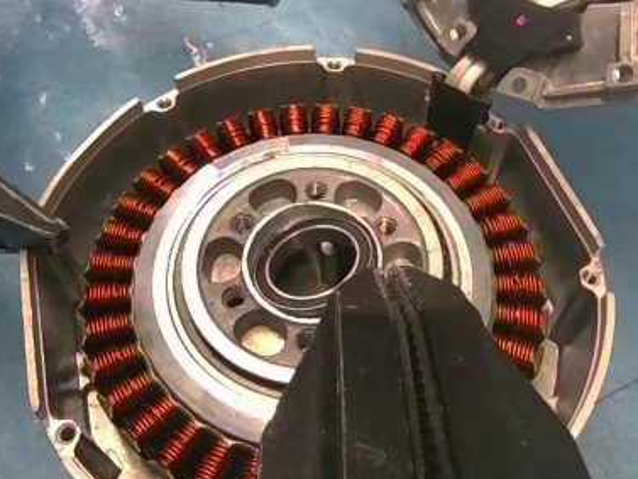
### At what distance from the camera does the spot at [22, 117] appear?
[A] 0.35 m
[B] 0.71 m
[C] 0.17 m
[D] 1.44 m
[C] 0.17 m

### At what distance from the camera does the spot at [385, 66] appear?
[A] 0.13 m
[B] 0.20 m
[A] 0.13 m

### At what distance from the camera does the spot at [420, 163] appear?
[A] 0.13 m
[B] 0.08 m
[A] 0.13 m

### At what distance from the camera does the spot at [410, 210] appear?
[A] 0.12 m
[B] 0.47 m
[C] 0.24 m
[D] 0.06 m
[A] 0.12 m

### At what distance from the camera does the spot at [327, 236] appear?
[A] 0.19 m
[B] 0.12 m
[B] 0.12 m

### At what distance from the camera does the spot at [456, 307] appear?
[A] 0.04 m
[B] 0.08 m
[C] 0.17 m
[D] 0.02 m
[B] 0.08 m

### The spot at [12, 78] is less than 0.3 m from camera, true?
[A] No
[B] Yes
[B] Yes

